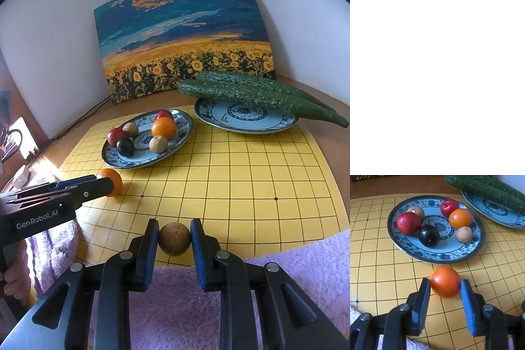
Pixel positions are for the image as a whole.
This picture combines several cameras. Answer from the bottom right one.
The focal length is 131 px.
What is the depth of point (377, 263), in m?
0.147
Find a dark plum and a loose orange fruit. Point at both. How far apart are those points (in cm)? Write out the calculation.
Dark plum: at (429, 235), depth ≈ 15.6 cm
Loose orange fruit: at (445, 281), depth ≈ 11.8 cm
Difference in the image plane ≈ 5.0 cm
Depth difference = 15.6 − 11.8 = 3.8 cm
Distance = √(difference in the image plane² + depth difference²) = √(5.0² + 3.8²) = 6.3 cm
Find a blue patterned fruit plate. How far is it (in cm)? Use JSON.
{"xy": [437, 252], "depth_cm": 16.8}
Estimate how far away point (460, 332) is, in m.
0.115
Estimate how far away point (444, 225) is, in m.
0.204
